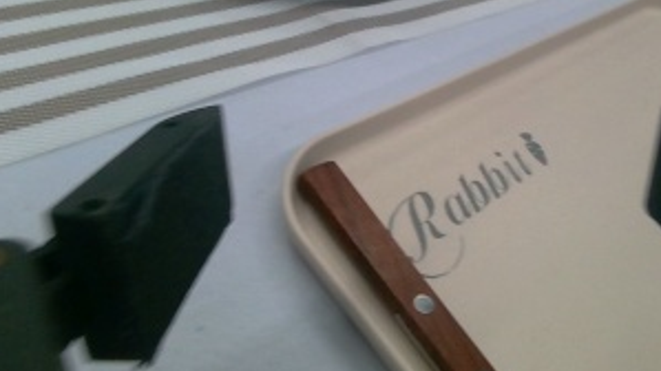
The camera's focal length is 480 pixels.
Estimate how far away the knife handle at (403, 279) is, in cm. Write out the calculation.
Actual span ≈ 1.4 cm
Edges: (381, 296), (416, 270)
Span in pixels = √((416 - 381)² + (296 - 270)²) = 44 px
Depth = focal length × actual span / span in pixels = 480 × 1.4 / 44 = 15.3 cm
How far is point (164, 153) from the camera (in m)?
0.07
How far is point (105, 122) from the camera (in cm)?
18.3
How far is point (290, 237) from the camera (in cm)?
16.3
